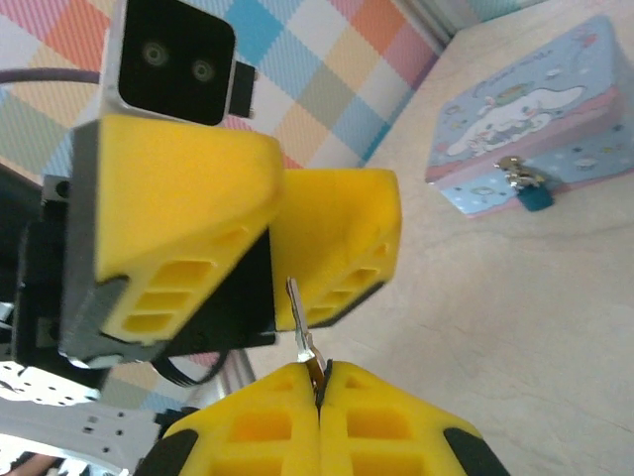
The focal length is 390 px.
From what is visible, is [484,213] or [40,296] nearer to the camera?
[40,296]

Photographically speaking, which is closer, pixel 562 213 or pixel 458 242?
pixel 562 213

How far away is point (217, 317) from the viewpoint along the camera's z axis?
5.48 inches

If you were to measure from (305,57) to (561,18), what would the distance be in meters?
0.389

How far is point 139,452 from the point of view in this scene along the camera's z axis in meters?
0.398

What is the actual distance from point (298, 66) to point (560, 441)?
0.649 m

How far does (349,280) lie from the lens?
12.0 cm

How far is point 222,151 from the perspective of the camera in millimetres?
72

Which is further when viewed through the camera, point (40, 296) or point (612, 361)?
point (612, 361)

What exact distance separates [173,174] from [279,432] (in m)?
0.052

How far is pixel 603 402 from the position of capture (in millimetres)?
257

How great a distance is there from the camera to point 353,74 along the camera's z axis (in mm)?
732

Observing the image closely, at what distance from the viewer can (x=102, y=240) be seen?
69mm

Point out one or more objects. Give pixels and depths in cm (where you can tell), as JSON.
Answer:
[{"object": "padlock", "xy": [535, 194], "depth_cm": 36.1}, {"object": "key", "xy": [299, 328]}]

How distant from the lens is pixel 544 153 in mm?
331

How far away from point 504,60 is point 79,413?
68.5 centimetres

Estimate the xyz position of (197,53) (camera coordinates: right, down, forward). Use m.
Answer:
(-0.044, -0.071, 0.147)

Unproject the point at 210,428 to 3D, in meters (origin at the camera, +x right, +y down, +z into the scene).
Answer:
(-0.017, 0.032, 0.064)
